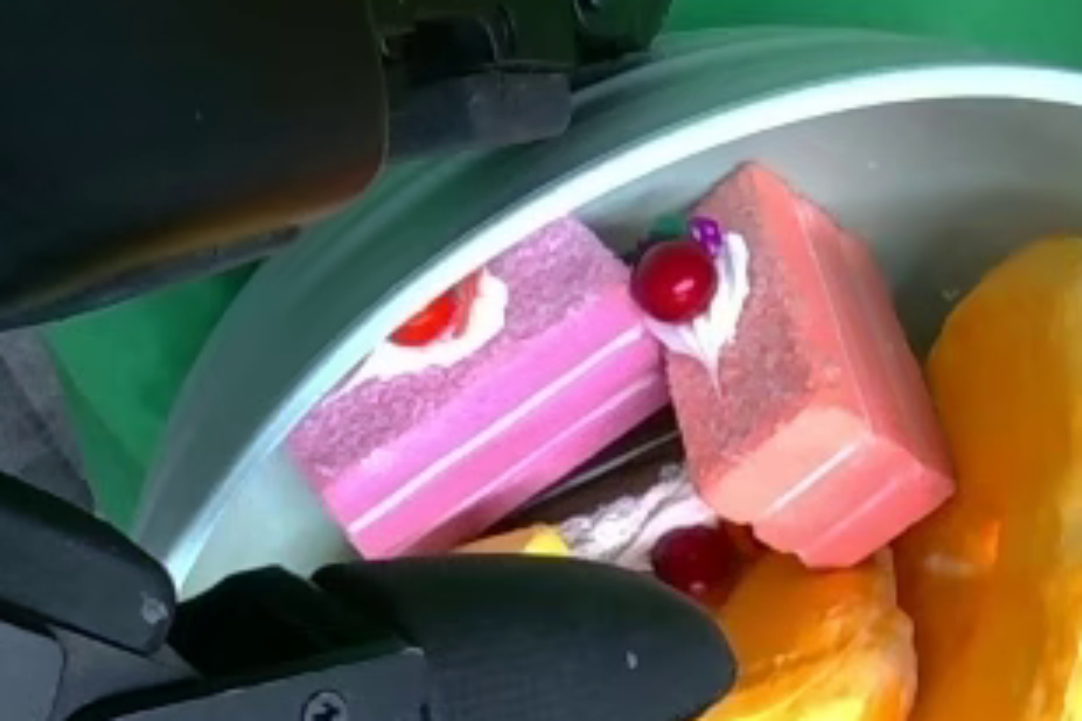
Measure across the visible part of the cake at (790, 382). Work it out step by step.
Real size ≈ 6.3 cm
Opposite edges: (724, 181), (851, 563)
Size in pixels = √((851 - 724)² + (563 - 181)²) = 403 px
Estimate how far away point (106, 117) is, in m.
0.083
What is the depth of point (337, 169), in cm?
9.8
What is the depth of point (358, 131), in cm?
9.9
